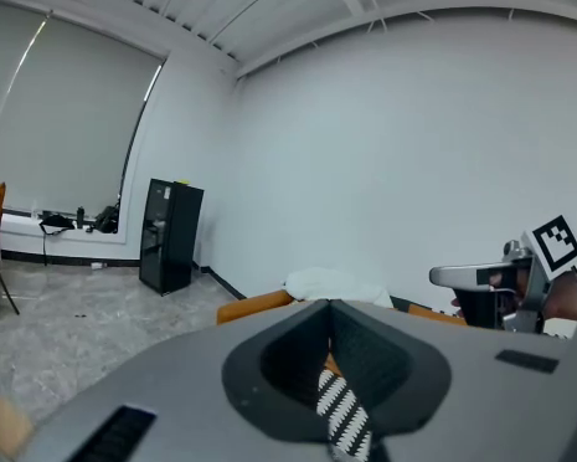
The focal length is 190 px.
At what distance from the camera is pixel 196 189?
5.797ft

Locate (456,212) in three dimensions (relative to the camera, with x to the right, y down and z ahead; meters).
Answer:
(0.840, -0.074, 0.716)

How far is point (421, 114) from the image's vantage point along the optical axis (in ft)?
2.66

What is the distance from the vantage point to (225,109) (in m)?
2.29

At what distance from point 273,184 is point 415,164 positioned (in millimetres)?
1139

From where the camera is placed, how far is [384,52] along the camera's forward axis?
0.93m

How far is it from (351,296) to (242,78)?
3007mm

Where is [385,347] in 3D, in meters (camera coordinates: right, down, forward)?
(0.039, 0.050, 0.067)

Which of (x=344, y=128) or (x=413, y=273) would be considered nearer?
(x=413, y=273)

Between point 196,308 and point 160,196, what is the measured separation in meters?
1.04

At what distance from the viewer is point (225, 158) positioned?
2.27 m

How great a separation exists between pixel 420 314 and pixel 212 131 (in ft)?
9.31

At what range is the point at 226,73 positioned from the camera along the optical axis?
6.846 ft

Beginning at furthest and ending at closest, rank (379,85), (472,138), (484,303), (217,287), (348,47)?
(217,287) > (348,47) > (379,85) > (472,138) > (484,303)

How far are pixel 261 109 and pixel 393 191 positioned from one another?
1.73 m

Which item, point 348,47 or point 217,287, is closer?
point 348,47

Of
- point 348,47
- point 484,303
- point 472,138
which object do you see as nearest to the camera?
point 484,303

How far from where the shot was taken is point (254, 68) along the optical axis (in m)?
1.92

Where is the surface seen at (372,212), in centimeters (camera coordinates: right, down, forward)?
(49.7, -10.2, 102.8)

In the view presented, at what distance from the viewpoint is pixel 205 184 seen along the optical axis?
7.891ft

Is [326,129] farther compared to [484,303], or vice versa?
[326,129]

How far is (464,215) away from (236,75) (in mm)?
3069

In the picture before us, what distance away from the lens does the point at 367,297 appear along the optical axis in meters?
0.88
